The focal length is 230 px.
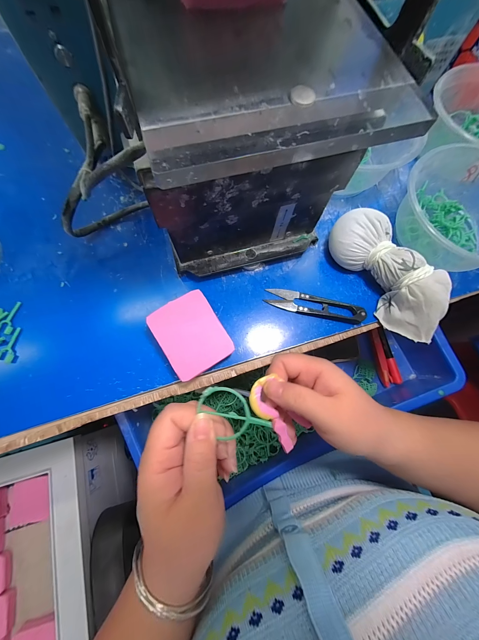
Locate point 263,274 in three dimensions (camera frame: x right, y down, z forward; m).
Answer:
(0.027, -0.051, 0.256)

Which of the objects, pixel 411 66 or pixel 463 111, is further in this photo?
pixel 463 111

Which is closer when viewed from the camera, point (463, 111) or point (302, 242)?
point (302, 242)

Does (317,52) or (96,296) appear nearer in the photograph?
(317,52)

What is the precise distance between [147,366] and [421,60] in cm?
27.1

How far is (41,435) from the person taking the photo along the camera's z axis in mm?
206

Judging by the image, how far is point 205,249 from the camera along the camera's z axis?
22.7 centimetres

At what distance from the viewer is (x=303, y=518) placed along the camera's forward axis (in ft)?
0.672

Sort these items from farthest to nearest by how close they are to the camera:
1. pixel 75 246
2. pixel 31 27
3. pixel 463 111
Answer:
pixel 463 111 → pixel 75 246 → pixel 31 27

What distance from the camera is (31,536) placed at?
13.59 inches

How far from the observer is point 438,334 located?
310 mm

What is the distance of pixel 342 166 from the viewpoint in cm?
16.8

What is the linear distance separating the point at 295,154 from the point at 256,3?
0.086 metres

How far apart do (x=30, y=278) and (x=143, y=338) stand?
0.468 ft

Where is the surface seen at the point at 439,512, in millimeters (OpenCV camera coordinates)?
(150, 143, 172)

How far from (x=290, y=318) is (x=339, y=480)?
0.636 ft

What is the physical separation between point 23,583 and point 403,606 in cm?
49.5

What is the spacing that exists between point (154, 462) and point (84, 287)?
0.637 feet

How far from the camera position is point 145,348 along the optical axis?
0.748 ft

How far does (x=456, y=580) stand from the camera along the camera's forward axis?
136 mm

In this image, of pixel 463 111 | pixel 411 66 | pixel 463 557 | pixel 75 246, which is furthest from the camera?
pixel 463 111

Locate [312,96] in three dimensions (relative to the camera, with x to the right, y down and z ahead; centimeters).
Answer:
(3.5, -10.7, 11.0)

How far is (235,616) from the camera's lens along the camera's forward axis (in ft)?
0.498
